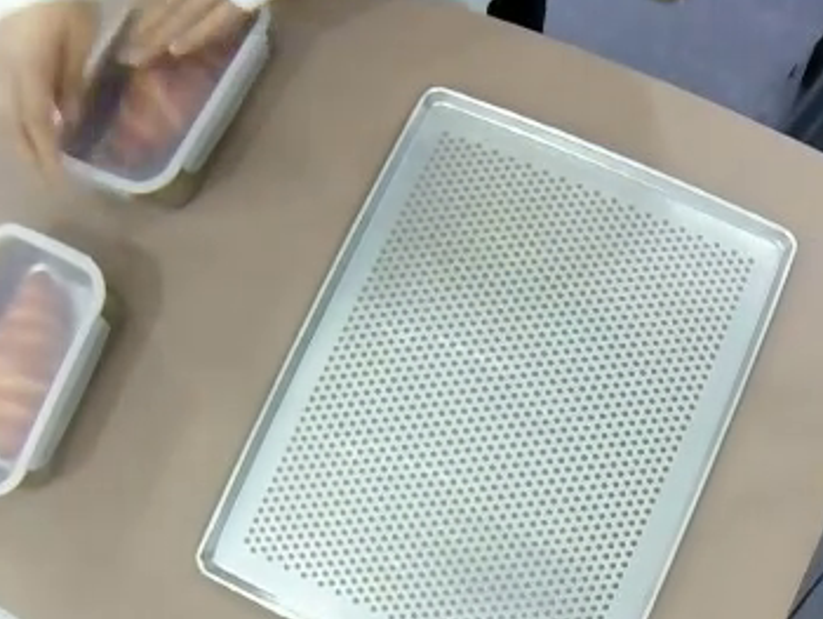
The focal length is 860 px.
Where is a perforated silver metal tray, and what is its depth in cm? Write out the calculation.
Position in the image: (464, 486)
Edge pixels: (308, 320), (695, 498)
Apparent size = √((695 − 308)² + (498 − 320)²) = 426 px
Physical size ≈ 30.6 cm
Distance from the camera = focal length × physical size ÷ apparent size = 860 × 30.6 ÷ 426 = 61.8 cm
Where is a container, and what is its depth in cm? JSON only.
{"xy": [15, 257], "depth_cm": 60.2}
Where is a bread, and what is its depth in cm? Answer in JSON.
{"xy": [22, 356], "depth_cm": 59.8}
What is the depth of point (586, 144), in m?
0.613
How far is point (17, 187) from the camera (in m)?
0.650
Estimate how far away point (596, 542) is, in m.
0.587
